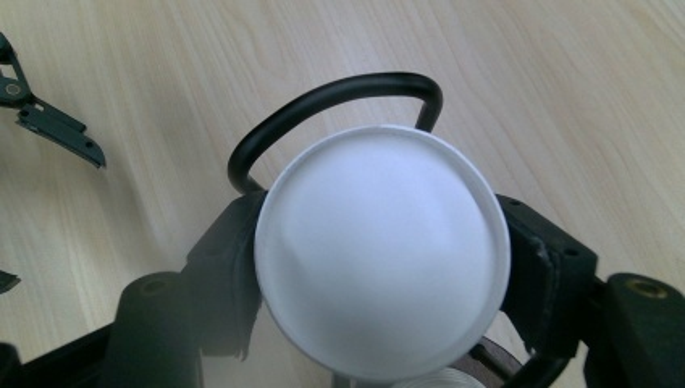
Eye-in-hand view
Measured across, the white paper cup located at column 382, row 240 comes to 5.2 cm.
